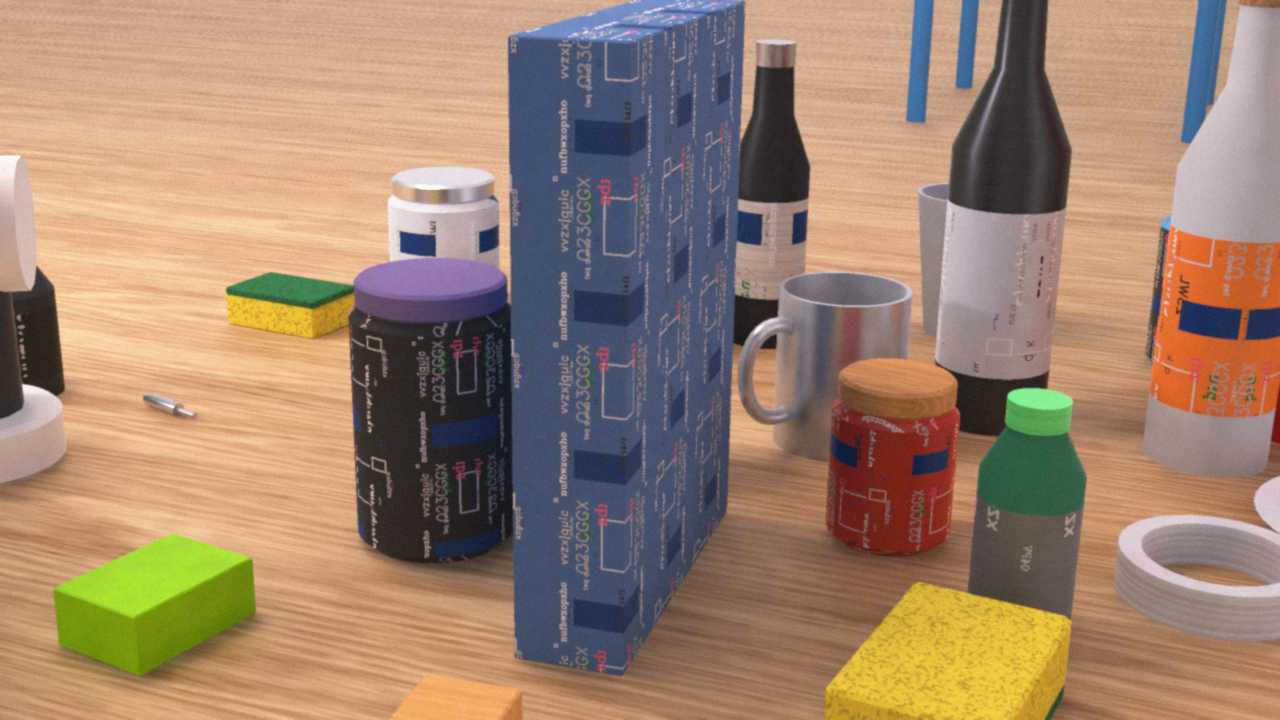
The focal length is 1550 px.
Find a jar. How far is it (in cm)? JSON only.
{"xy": [432, 408], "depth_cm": 79.6}
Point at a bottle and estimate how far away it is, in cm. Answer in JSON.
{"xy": [1029, 507], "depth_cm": 72.3}
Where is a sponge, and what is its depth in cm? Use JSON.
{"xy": [290, 305], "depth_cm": 120.4}
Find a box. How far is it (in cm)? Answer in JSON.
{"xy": [620, 315], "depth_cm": 66.5}
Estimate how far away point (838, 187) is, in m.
1.79
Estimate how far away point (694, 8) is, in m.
0.77
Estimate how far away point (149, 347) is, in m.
1.18
